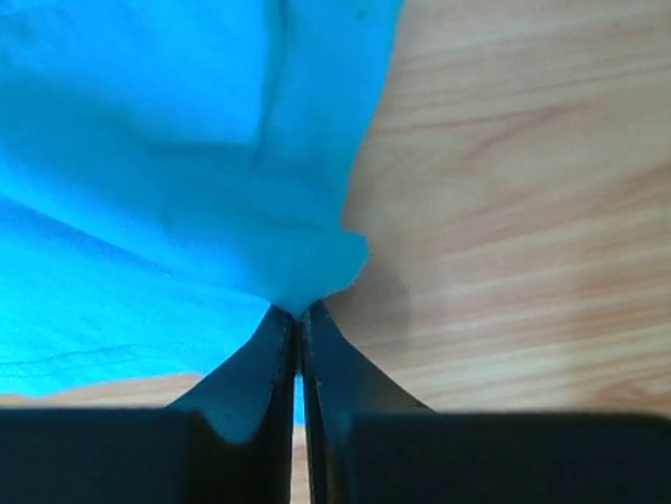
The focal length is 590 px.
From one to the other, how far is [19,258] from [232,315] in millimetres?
64

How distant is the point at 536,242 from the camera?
175 mm

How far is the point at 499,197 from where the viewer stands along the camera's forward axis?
0.542ft

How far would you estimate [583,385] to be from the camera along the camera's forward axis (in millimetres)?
211

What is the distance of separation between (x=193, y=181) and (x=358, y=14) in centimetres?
5.9

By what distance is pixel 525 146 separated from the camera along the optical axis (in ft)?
0.513

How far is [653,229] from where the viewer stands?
0.565 feet

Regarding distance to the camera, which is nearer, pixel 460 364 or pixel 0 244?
pixel 0 244

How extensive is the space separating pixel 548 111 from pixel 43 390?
185 mm

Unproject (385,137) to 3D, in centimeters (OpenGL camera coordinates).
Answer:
(1.3, 3.0, -15.4)

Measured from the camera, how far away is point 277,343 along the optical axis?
0.111 metres

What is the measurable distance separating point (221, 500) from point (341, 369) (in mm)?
58

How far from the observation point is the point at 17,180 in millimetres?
148

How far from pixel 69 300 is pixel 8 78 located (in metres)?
0.068

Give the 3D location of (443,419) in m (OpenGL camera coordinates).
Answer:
(0.006, -0.010, -0.035)

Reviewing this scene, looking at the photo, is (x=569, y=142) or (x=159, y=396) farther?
(x=159, y=396)

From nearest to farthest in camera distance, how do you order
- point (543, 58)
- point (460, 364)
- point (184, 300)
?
1. point (543, 58)
2. point (184, 300)
3. point (460, 364)

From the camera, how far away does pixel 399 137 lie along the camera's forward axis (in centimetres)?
15.4

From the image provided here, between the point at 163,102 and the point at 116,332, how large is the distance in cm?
7.9

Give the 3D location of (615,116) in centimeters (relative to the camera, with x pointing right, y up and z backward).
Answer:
(7.1, 3.4, -15.2)

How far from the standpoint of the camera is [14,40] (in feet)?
0.442

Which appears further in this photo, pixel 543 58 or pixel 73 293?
pixel 73 293

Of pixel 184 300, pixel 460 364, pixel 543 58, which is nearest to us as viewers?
pixel 543 58
